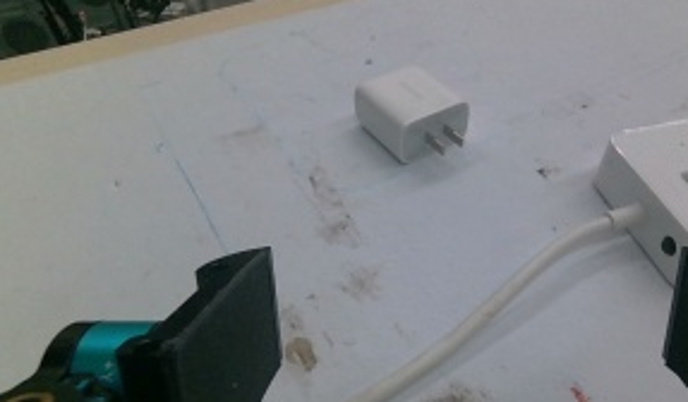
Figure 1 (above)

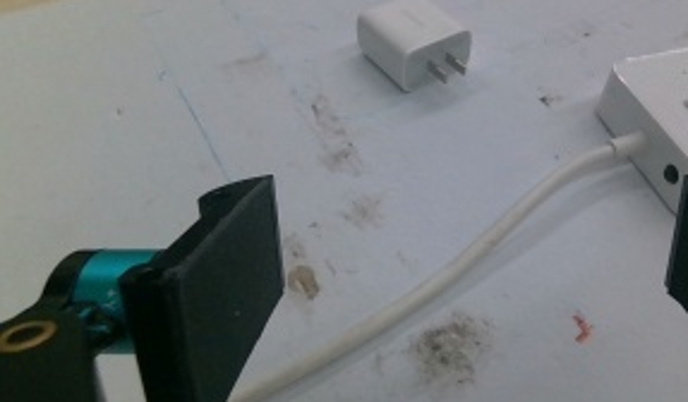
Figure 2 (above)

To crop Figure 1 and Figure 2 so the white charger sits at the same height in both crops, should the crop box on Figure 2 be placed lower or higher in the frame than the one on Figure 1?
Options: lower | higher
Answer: higher
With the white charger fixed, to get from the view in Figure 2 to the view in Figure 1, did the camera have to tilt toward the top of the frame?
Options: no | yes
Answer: yes
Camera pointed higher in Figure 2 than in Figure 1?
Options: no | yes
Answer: no
